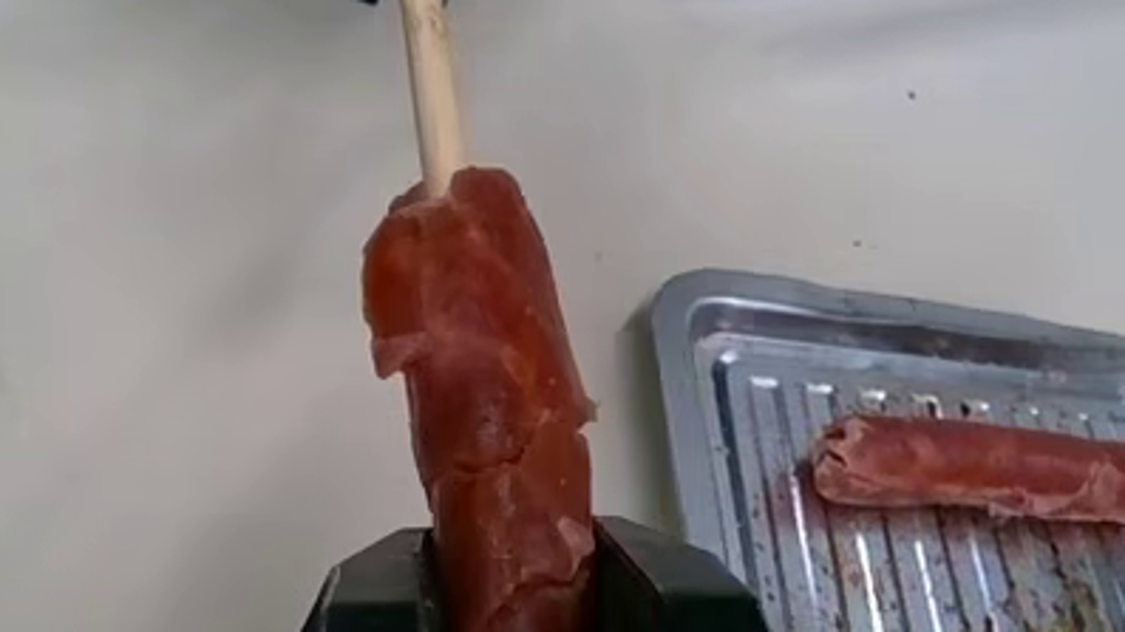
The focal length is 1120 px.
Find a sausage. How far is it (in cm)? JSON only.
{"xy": [868, 460], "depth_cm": 22.0}
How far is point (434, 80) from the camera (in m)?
0.119
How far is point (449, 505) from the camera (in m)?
0.088
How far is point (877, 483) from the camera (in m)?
0.222
